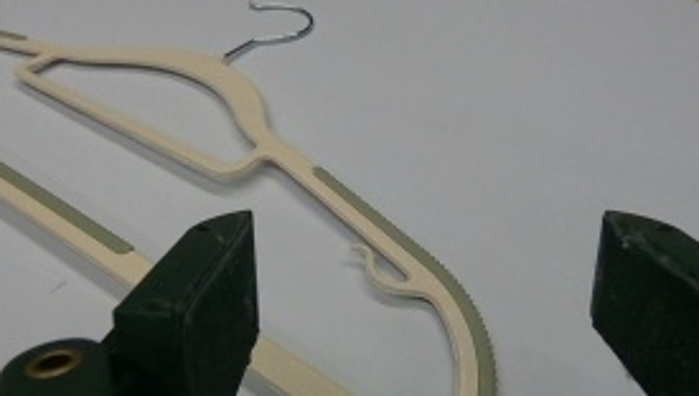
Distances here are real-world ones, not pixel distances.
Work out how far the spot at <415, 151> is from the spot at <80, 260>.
146 mm
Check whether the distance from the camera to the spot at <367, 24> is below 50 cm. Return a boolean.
true
